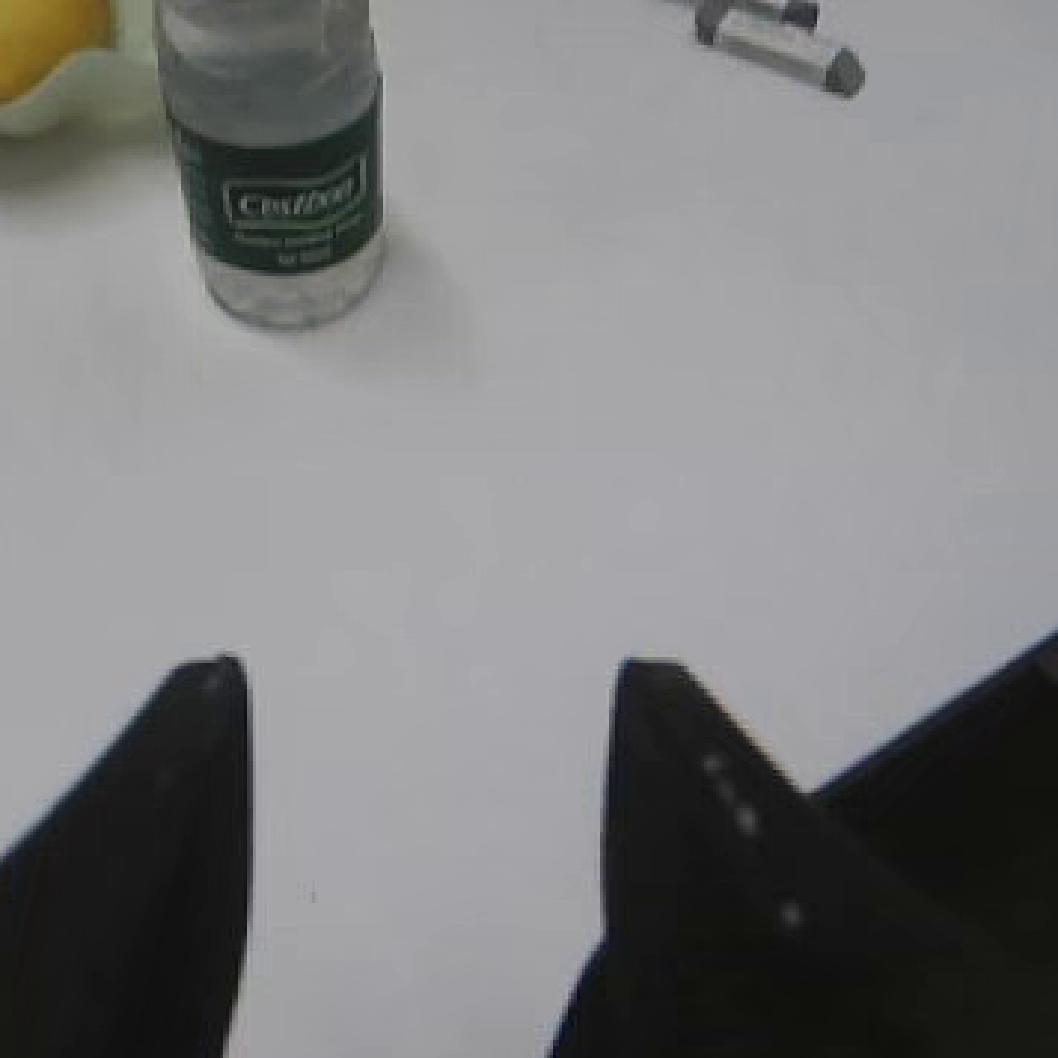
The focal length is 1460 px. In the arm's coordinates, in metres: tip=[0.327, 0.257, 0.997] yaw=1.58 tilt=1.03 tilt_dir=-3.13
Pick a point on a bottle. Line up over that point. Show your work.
Bottle: at (263, 28)
Spot straight below the gripper: below the picture
Gap right in the picture ≈ -0.039 m
Gap up in the picture ≈ 0.256 m
Picture right, in the arm's axes = (cos(yaw), sin(yaw)) = (cos(1.58), sin(1.58)) = (-0.009, 1.000)
Picture up, in the arm's axes = (-sin(yaw), cos(yaw)) = (-1.000, -0.009)
Move = gap right · picture right + gap up · picture up = -0.039 · (-0.009, 1.000) + 0.256 · (-1.000, -0.009) = (-0.256, -0.041) m
Goal = tip + move = (0.327, 0.257) + (-0.256, -0.041) = (0.071, 0.216) m
Length of the move = √((-0.256)² + (-0.041)²) = 0.259 m
Lined up to begin with (within 0.02 m)? 0.259 ≥ 0.02, so no
